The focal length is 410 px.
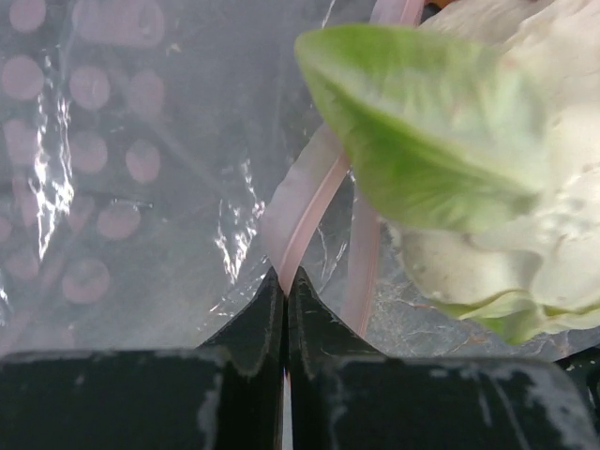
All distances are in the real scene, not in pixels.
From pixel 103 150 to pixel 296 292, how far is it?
242 mm

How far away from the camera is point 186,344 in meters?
0.303

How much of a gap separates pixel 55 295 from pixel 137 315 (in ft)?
0.201

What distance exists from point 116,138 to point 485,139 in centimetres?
27.0

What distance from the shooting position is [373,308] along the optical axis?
1.032 feet

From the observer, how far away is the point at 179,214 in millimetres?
301

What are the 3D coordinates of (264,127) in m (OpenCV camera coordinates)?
(-0.027, -0.073, 0.305)

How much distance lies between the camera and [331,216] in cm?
30.8

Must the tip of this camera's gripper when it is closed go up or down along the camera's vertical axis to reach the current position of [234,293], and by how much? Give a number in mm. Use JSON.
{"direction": "down", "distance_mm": 33}

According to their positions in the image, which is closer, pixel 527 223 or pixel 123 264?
pixel 527 223

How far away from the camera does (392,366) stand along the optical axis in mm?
33

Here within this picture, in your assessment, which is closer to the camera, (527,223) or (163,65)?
(527,223)

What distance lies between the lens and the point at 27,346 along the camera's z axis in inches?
11.56

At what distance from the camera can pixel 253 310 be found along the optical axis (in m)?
0.101

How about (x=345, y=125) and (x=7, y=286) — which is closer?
(x=345, y=125)

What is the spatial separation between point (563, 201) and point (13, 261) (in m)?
0.337

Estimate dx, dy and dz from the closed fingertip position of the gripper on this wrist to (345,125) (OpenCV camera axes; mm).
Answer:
(18, -48, -30)

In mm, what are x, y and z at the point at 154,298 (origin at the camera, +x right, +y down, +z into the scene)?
(-109, 55, 301)

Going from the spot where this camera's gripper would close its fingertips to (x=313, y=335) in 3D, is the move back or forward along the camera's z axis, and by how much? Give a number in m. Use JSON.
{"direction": "back", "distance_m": 0.063}

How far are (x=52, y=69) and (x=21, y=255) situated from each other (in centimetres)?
13.8

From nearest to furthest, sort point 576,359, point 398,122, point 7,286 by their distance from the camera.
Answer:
point 398,122
point 7,286
point 576,359

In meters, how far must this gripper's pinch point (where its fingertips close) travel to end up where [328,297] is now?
0.169

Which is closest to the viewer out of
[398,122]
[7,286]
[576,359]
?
[398,122]

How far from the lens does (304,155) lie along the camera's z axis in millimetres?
299

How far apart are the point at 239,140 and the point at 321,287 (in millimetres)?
128

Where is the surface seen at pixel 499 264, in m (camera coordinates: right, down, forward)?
(0.059, 0.012, 0.122)

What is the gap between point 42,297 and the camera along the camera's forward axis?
29.3 cm
